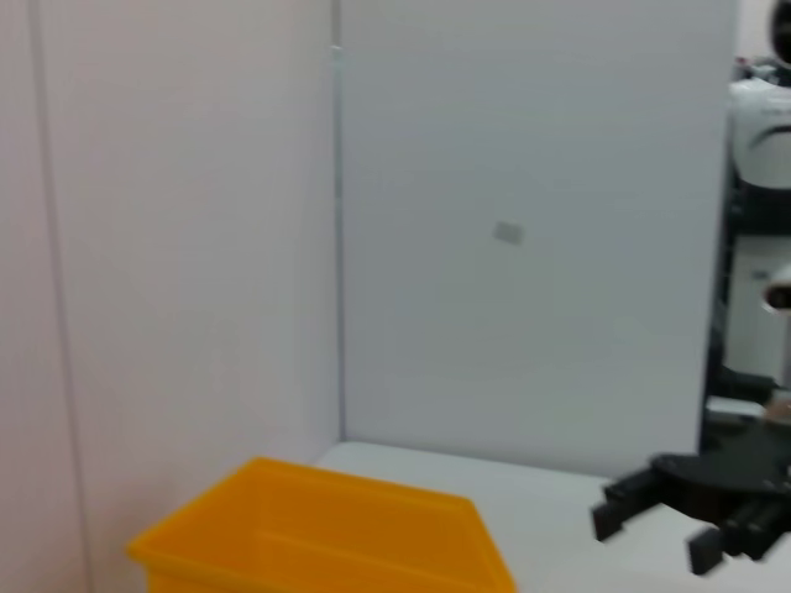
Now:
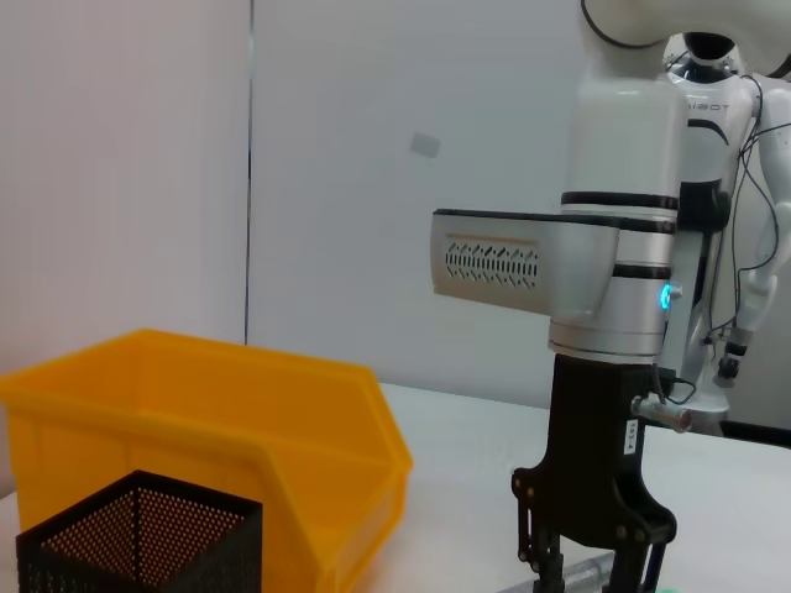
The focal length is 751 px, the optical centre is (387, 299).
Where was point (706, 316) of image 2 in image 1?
out of view
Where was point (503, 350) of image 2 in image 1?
[598, 426]
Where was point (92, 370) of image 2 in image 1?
[218, 509]
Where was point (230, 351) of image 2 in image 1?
[342, 481]
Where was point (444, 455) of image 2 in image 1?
[547, 551]
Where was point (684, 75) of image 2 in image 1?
[767, 78]
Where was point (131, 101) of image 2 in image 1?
[233, 233]
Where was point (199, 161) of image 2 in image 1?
[294, 268]
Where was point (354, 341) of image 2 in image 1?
[448, 420]
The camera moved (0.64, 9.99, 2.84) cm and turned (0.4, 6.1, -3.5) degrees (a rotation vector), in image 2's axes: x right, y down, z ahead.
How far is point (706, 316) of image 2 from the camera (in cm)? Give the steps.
Match in image 1: out of view, so can't triangulate
Depth ≈ 234.4 cm
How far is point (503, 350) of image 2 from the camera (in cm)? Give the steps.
Match in image 1: (598, 426)
Lens distortion: small
With the camera's turn undone = (598, 426) rotated by (-0.4, -6.1, 3.5) degrees = (506, 438)
Parallax in y = 438 − 350 = 88 px
Pixels from centre = 438 − 299 = 139 px
Depth = (focal length × move down − pixels from centre × move ahead) / parallax = (751 × 9.99 − 139 × 2.84) / 88 = (7502.49 − 394.76) / 88 = 7107.73 / 88 = 80.8 cm
